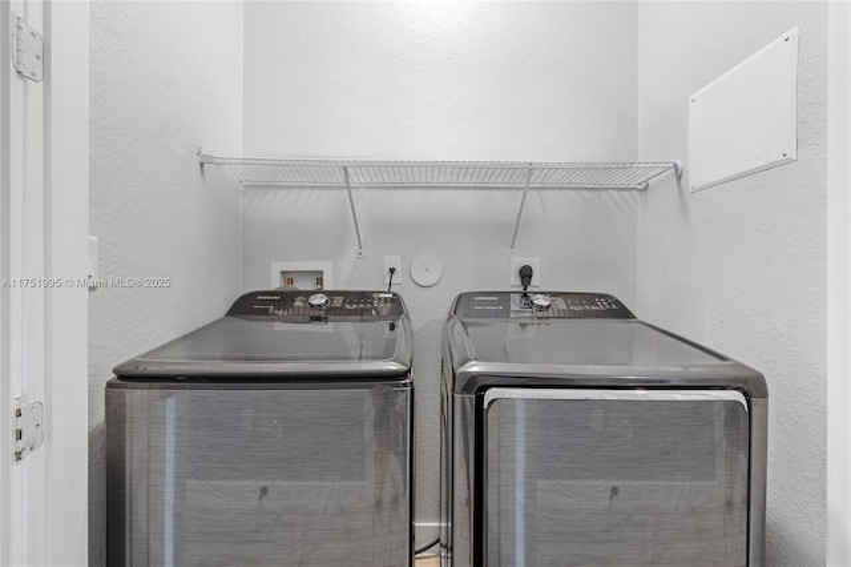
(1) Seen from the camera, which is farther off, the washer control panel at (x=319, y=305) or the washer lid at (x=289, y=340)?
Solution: the washer control panel
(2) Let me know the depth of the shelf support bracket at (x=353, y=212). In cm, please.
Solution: 194.5 cm
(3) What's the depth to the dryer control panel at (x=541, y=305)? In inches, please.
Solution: 69.2 in
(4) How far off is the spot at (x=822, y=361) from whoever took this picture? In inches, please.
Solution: 46.9 in
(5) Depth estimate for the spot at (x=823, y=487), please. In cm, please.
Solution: 119.2 cm
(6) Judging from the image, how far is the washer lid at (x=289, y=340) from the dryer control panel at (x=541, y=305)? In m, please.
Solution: 0.813 m
